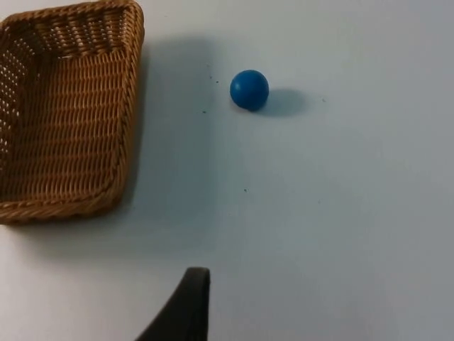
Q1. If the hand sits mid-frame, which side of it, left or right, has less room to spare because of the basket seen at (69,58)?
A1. left

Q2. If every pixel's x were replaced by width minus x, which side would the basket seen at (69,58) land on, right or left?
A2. right

